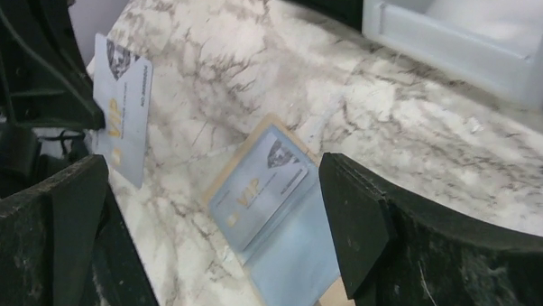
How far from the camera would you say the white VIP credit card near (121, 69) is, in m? 0.226
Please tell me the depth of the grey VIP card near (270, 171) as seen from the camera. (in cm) 31.3
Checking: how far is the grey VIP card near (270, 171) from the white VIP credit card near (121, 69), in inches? 5.8
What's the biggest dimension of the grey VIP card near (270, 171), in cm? 9.2
